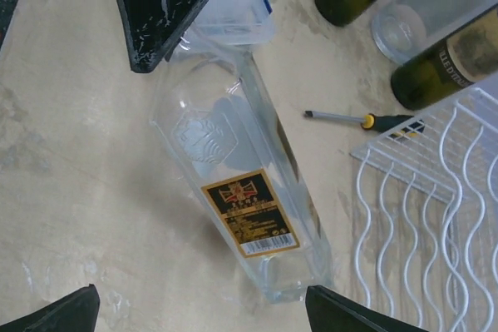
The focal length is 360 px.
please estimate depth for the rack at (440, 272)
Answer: about 18.3 inches
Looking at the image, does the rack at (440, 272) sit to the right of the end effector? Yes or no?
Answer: yes
